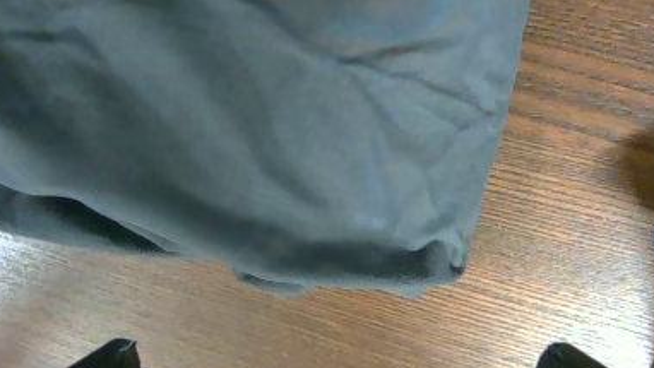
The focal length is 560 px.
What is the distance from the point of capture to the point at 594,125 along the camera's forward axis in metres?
0.209

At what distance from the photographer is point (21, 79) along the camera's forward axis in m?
0.231

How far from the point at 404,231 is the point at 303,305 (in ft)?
0.218

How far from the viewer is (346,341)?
10.06 inches

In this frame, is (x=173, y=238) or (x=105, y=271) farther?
(x=105, y=271)

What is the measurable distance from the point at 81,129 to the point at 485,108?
16.1 cm

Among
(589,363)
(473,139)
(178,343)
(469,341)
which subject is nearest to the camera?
(589,363)

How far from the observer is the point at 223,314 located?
0.268 m

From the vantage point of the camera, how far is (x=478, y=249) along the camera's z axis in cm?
23.1

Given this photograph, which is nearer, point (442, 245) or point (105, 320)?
point (442, 245)

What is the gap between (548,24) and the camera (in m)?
0.205

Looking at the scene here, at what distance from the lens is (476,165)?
214mm

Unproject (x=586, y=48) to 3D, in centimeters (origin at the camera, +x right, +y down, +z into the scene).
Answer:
(9.7, -5.1, 20.4)

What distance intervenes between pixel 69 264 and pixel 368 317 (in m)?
0.154

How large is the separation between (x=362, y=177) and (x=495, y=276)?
72 millimetres

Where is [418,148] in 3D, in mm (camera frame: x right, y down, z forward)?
(35, -14, 211)

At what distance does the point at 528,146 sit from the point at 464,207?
0.115ft

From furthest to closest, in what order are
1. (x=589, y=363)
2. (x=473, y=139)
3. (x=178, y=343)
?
(x=178, y=343)
(x=473, y=139)
(x=589, y=363)

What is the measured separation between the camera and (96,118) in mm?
228

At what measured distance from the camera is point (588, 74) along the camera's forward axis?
20.6cm

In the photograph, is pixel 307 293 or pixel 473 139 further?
pixel 307 293

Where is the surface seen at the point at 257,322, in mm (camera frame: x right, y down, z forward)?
(-32, 65, 265)

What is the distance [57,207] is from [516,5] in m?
0.208
